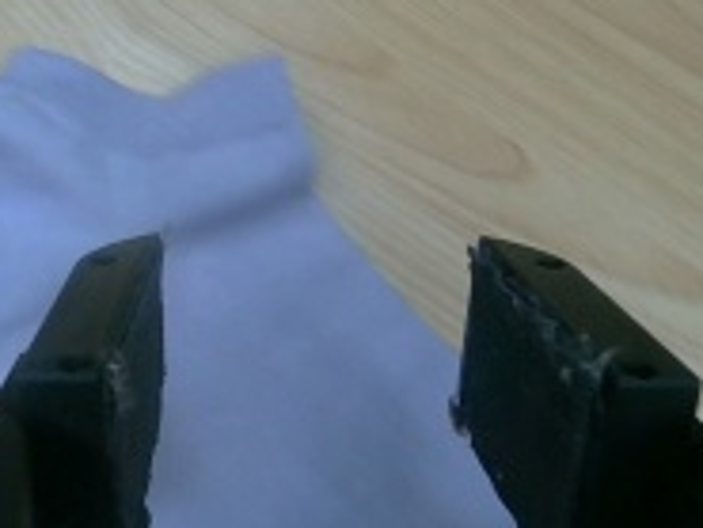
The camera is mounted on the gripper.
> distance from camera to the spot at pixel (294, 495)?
169 mm from the camera.
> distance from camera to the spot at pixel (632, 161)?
211 mm from the camera.
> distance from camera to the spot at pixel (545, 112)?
212 mm from the camera.
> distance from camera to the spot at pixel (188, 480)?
165 mm from the camera.
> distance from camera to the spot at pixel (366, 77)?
206 mm from the camera.
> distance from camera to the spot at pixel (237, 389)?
174 mm from the camera.
